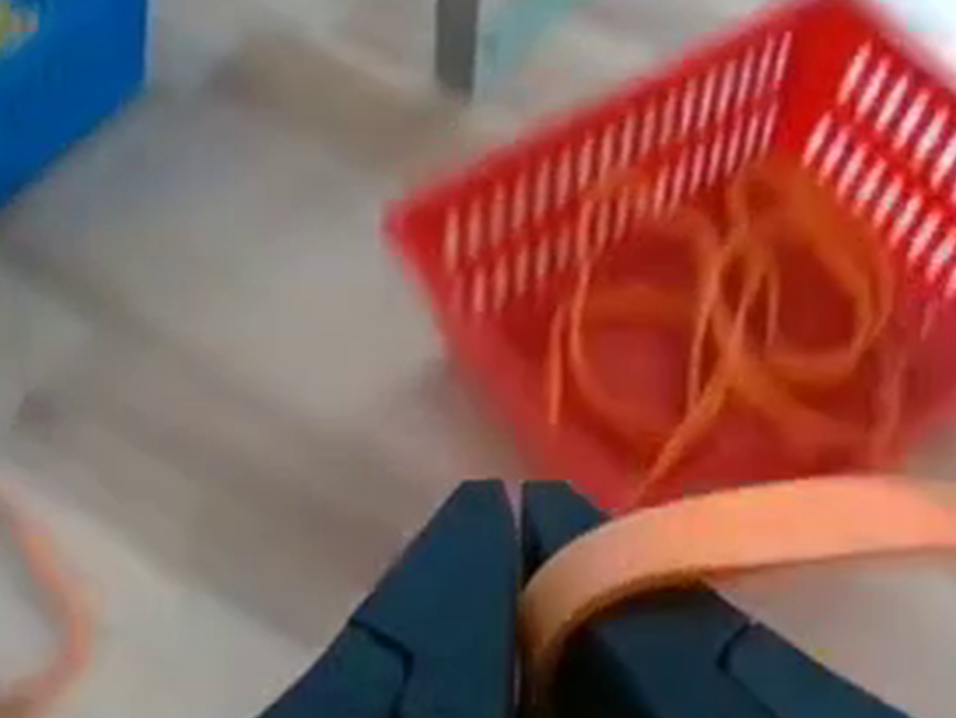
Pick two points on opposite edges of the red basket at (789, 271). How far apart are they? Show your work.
Physical size ≈ 11.5 cm
Edges: (680, 56), (893, 463)
Size in pixels = sqrt((893 - 680)^2 + (463 - 56)^2) = 459 px
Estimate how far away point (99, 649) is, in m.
0.268
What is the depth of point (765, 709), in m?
0.063
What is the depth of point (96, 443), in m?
0.297
